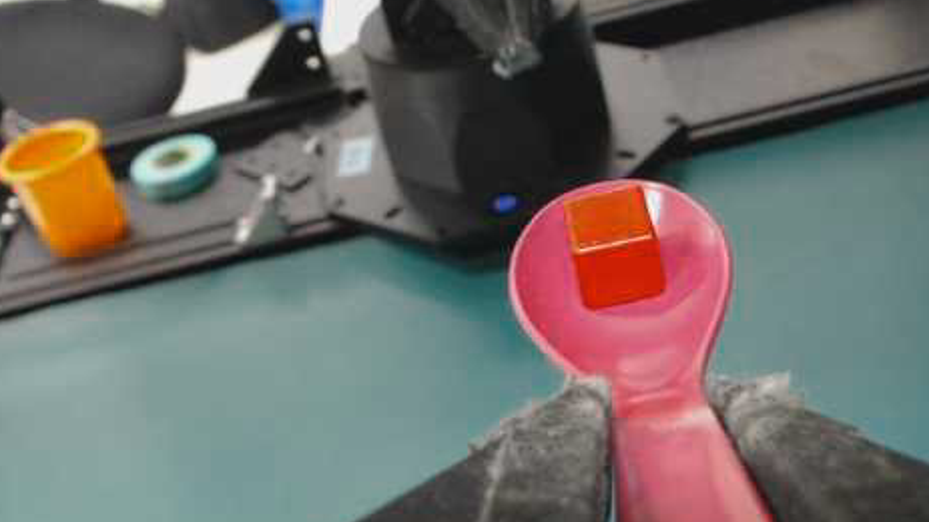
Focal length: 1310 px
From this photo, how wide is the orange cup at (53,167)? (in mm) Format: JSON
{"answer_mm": 50}
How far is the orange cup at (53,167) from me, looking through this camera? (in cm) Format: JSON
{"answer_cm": 71.4}
